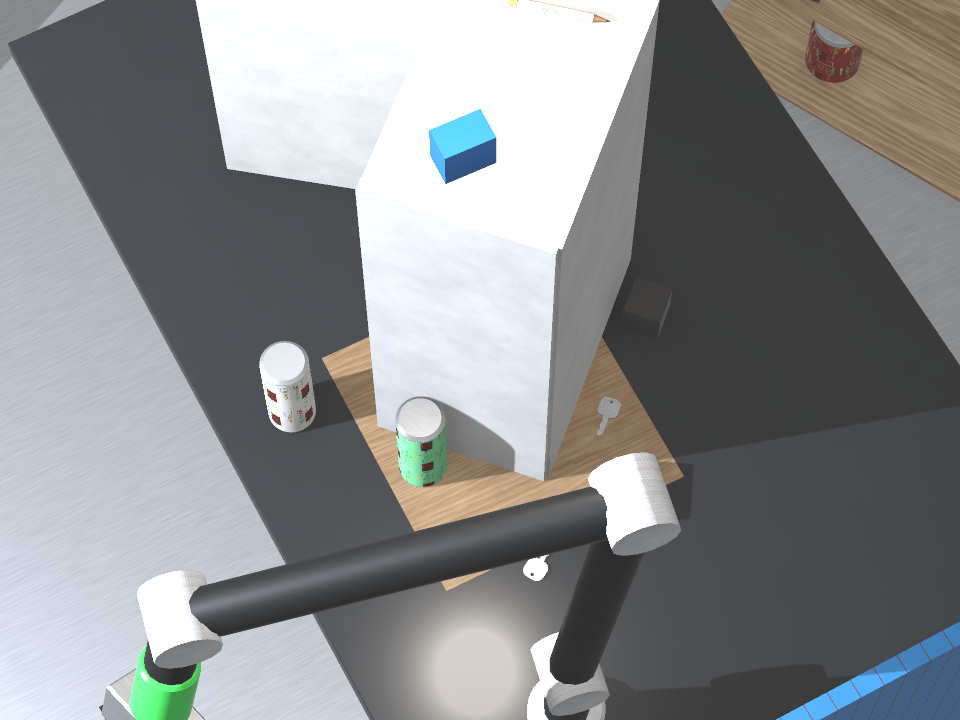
- Tell which is farther away: pixel column 196, row 424 or the block at column 462, row 146.
1. the block at column 462, row 146
2. pixel column 196, row 424
- 2
- depth of the pen at column 557, row 10
1. 157 cm
2. 244 cm
- 2
- What is the direct line distance between the can at column 421, row 441 and the pen at column 557, row 10?
1. 52 cm
2. 27 cm
3. 183 cm
4. 97 cm
- 1
- Please report the distance between the lens and the can at column 421, row 441.
1. 271 cm
2. 187 cm
- 1
- Give me the depth of pixel column 853, row 337.
1. 416 cm
2. 595 cm
3. 291 cm
- 3
